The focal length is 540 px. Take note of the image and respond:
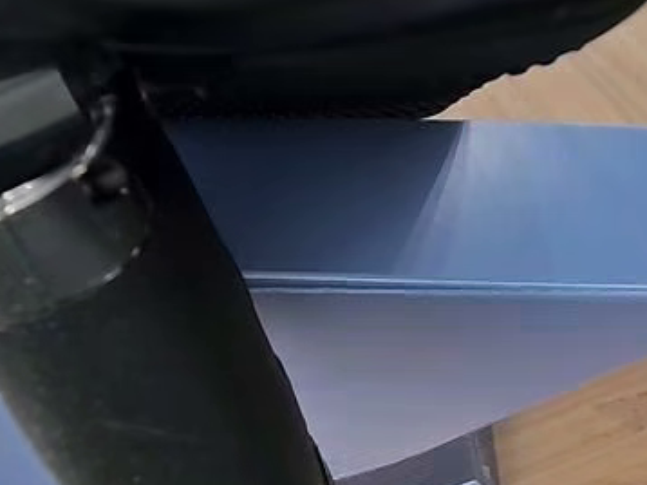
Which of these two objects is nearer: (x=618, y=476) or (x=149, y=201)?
(x=149, y=201)

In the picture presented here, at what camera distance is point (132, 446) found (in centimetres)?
6.1

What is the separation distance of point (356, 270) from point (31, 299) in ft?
0.173

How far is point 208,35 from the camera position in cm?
5.5

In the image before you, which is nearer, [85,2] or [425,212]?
[85,2]

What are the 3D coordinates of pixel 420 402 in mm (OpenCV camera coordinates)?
(21, 35, 125)

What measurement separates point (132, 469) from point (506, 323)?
0.072 m

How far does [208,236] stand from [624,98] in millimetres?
504

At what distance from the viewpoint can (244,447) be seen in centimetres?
6.7

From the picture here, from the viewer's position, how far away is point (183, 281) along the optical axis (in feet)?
0.199

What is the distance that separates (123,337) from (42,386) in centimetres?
1.1

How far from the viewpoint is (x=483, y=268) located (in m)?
0.099

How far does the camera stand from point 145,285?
0.057 m

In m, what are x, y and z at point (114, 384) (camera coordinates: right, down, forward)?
(-0.023, 0.016, 0.058)

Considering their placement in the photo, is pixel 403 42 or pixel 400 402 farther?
pixel 400 402

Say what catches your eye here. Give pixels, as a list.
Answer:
- cover (467,228)

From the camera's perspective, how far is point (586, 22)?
68mm

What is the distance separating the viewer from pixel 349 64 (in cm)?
7.2
